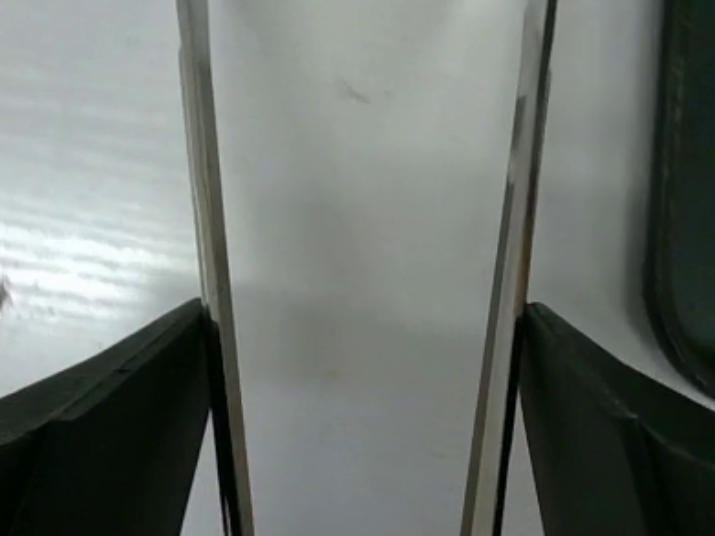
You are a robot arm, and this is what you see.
(1) camera to the spot at x=174, y=341 distance pls
A: 0.09 m
B: 0.13 m
Solution: B
(2) distance camera the spot at x=238, y=403
A: 0.20 m
B: 0.34 m
Solution: A
(3) How far does the spot at x=359, y=388 lie from the point of view of this shot?
A: 0.11 m
B: 0.20 m
Solution: B
(4) How far is the spot at x=359, y=388 to the spot at x=609, y=302?
A: 0.32 m
B: 0.04 m
C: 0.16 m
D: 0.08 m
Solution: D
(5) What's the range from the camera to the spot at x=529, y=520?
A: 0.29 m
B: 0.14 m
C: 0.21 m
Solution: C
(6) From the spot at x=529, y=167, how far is the spot at x=529, y=520?
A: 0.10 m
B: 0.21 m
Solution: A
(7) Compute the depth of the spot at x=417, y=432 in camera coordinates.
A: 0.20 m
B: 0.28 m
Solution: A
